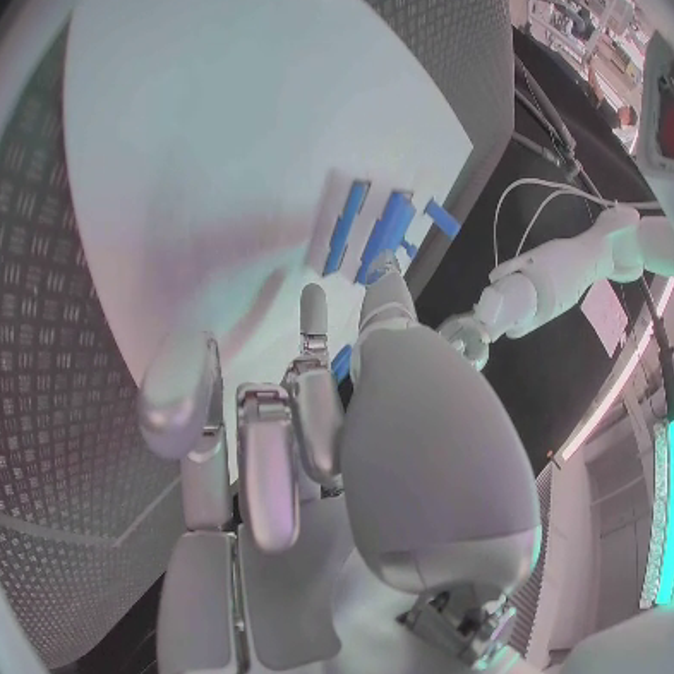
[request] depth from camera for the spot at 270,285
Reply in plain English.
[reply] In this image, the depth of the spot at 270,285 is roughly 12.9 cm.
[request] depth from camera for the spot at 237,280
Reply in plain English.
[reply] In this image, the depth of the spot at 237,280 is roughly 10.7 cm.
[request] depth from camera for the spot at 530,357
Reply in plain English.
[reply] In this image, the depth of the spot at 530,357 is roughly 82.1 cm.
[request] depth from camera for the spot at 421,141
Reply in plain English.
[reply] In this image, the depth of the spot at 421,141 is roughly 15.4 cm.
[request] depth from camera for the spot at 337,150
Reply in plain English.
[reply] In this image, the depth of the spot at 337,150 is roughly 10.4 cm.
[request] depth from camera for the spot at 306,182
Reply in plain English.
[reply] In this image, the depth of the spot at 306,182 is roughly 10.3 cm.
